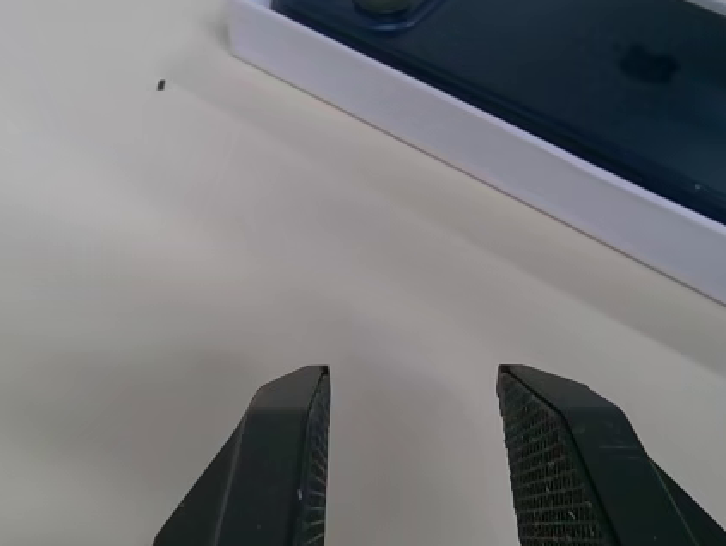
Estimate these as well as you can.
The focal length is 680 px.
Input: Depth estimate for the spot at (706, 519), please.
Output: 2.5 inches.
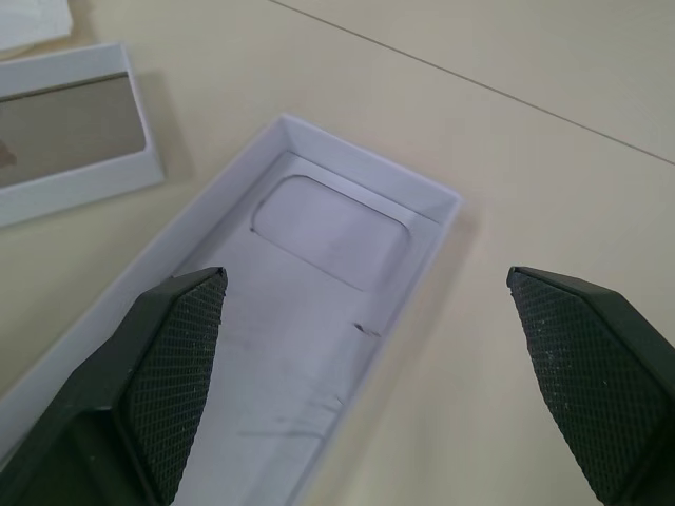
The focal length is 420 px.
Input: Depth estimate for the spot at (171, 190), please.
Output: 8.6 inches.
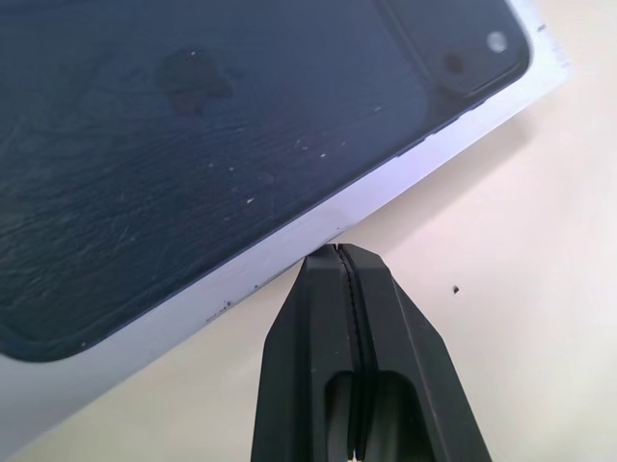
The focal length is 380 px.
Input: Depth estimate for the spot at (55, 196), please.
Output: 3.1 inches.
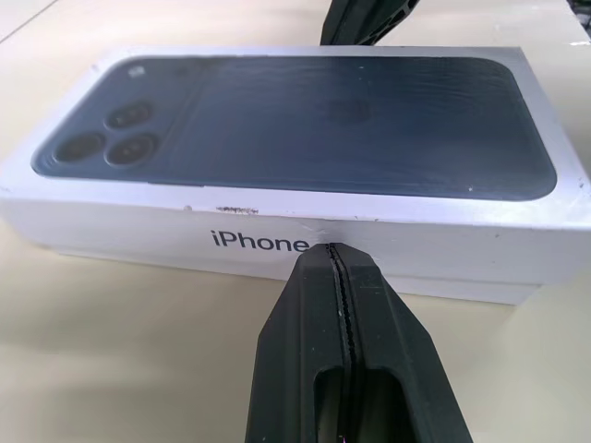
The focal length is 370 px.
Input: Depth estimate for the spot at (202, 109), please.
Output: 4.9 inches.
